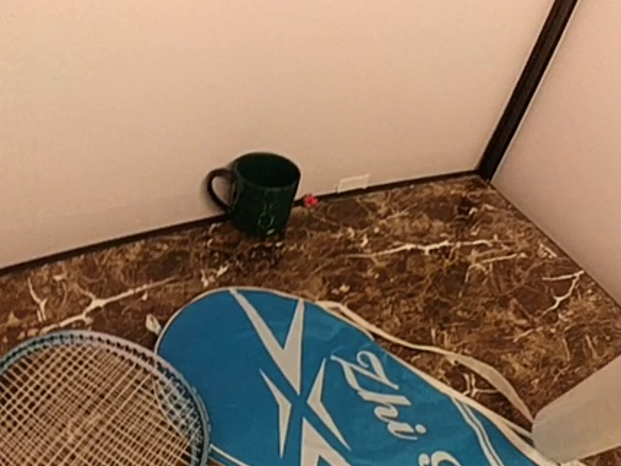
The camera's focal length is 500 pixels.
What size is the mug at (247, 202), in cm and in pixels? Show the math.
Physical span: about 11.1 cm
Opposite edges: (241, 230), (259, 152)
Span in the image = sqrt((259 - 241)^2 + (230 - 152)^2) = 80 px
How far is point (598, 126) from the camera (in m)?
0.826
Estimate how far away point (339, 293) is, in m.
0.634
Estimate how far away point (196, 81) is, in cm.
53.3
